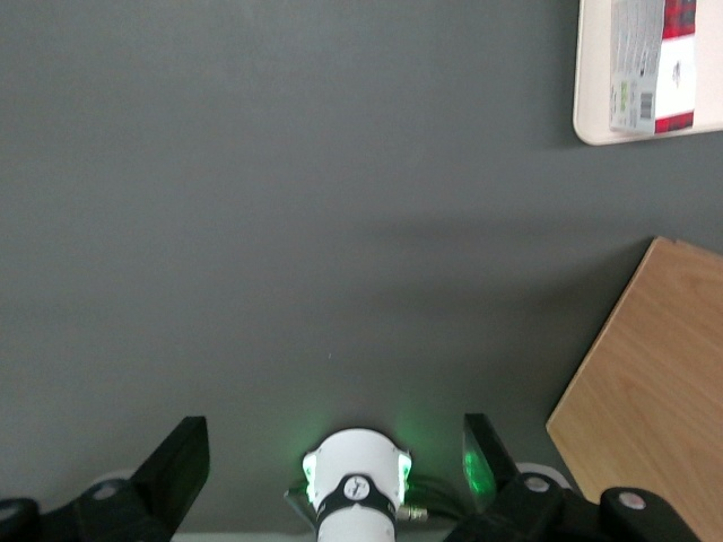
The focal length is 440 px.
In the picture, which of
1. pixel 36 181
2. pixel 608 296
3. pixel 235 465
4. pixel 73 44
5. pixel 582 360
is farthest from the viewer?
pixel 235 465

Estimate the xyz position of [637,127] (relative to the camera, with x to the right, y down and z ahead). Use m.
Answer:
(0.309, -0.170, 0.493)

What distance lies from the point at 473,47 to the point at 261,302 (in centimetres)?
43.8

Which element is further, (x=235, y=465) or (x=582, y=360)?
(x=235, y=465)

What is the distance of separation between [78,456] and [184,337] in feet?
1.079

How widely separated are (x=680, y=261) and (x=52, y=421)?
3.202ft

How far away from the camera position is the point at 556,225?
0.605 m

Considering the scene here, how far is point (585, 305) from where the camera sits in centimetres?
65.4

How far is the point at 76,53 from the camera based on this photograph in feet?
1.699

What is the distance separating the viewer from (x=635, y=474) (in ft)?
1.731

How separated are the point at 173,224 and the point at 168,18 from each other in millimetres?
249

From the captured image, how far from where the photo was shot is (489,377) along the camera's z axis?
704 mm

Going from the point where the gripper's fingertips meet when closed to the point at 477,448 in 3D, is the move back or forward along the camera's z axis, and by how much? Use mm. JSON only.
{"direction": "back", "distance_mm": 38}

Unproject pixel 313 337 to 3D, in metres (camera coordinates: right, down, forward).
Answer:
(-0.078, 0.092, 0.670)

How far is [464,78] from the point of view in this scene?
20.94 inches

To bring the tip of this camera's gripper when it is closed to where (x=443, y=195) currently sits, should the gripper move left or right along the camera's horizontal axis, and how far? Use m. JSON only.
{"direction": "right", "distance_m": 0.118}

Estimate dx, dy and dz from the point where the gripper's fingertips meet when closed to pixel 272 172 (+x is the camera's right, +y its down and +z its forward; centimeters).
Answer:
(-10.8, -19.0, 41.0)

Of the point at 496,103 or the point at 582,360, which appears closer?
the point at 496,103

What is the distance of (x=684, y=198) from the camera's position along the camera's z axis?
1.942ft

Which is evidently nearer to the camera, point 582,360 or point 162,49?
point 162,49

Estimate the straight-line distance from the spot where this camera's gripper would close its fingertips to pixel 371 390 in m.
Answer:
0.563

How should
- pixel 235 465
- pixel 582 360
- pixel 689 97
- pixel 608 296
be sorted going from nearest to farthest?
pixel 689 97 → pixel 608 296 → pixel 582 360 → pixel 235 465

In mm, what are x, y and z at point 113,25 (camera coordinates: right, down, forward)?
(-292, -293, 507)

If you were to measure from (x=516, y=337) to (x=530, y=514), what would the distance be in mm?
617

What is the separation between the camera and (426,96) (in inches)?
21.23

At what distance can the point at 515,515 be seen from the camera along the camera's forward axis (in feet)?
0.299

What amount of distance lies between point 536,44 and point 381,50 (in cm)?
18.4
